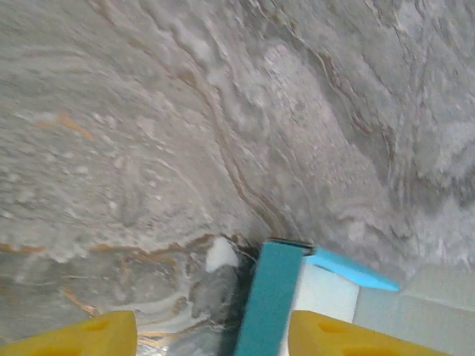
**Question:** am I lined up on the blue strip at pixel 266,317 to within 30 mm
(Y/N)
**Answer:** N

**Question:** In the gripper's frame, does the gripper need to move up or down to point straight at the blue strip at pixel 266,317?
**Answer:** down

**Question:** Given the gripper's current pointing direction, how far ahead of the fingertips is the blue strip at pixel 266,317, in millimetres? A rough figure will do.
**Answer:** 55 mm

